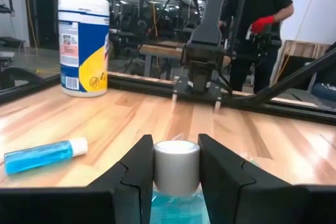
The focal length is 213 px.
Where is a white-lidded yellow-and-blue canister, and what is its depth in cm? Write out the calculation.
Location: (83, 43)
Edges: (59, 45), (107, 45)
Apparent size = 107 − 59 = 48 px
Actual size ≈ 10.2 cm
Depth = focal length × actual size ÷ apparent size = 213 × 10.2 ÷ 48 = 45.3 cm
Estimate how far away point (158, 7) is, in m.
4.20
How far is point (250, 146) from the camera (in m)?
0.35
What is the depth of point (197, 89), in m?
0.53
